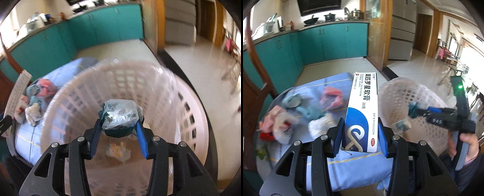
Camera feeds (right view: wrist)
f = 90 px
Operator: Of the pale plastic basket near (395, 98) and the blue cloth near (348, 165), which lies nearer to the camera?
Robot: The blue cloth is nearer.
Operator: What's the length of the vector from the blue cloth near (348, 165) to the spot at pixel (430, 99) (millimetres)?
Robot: Best guess: 362 millimetres.
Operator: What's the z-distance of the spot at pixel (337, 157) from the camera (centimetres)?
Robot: 17.6 centimetres.
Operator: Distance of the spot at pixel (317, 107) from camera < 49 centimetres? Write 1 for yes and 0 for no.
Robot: 1
